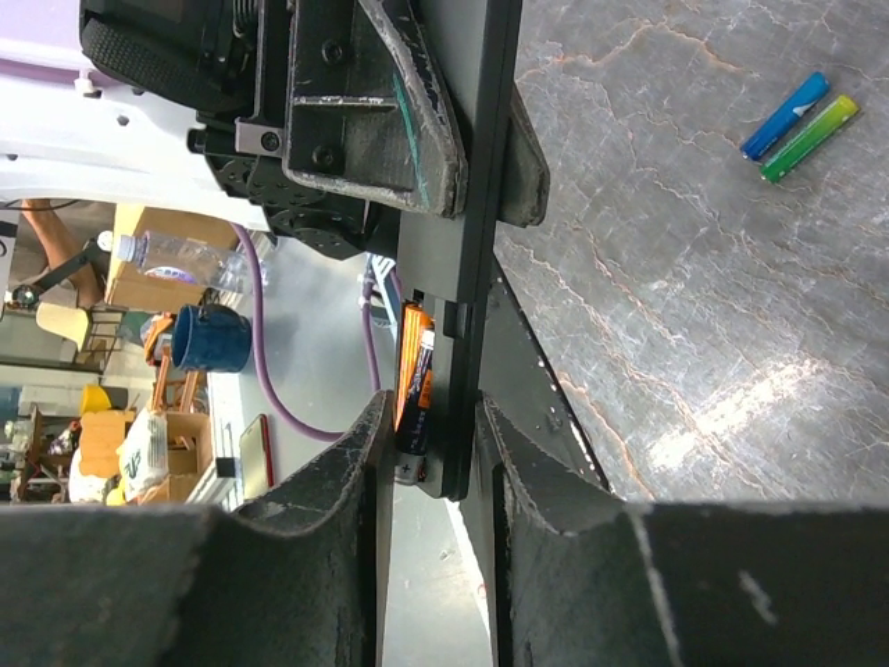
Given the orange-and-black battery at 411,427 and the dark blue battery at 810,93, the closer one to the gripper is the orange-and-black battery.
